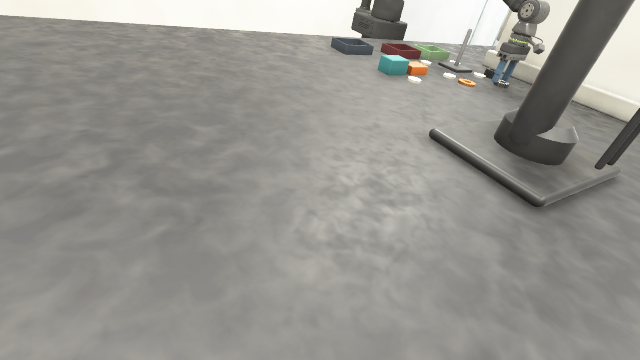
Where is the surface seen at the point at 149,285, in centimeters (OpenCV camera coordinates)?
(-16.2, 10.0, 30.8)

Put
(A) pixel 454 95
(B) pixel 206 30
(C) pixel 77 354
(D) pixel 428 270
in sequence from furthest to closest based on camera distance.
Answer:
(B) pixel 206 30
(A) pixel 454 95
(D) pixel 428 270
(C) pixel 77 354

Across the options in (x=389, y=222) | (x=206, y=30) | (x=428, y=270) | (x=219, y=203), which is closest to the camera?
(x=428, y=270)

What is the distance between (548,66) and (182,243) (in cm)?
65.0

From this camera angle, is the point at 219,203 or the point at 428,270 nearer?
the point at 428,270

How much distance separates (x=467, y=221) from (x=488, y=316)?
16.2 cm

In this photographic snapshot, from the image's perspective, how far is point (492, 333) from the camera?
1.084 feet

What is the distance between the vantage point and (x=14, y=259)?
30.6 cm

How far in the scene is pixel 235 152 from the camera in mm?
524

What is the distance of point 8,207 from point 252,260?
273 millimetres

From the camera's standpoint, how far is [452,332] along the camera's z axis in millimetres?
323

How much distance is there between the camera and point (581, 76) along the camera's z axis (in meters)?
0.550

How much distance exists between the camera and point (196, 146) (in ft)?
1.701

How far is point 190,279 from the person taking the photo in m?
0.321

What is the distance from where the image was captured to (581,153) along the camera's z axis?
2.346 feet

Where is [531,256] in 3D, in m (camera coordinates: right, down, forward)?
(0.286, 0.104, 0.439)

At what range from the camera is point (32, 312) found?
0.887 feet

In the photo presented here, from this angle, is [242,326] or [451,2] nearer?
[242,326]

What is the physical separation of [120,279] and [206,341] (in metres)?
0.108

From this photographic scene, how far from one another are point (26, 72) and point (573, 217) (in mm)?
1029

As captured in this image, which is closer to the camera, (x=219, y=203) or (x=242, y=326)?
(x=242, y=326)

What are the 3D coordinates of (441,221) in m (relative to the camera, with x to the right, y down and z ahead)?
(0.175, 0.060, 0.468)

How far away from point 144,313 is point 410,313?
9.94 inches
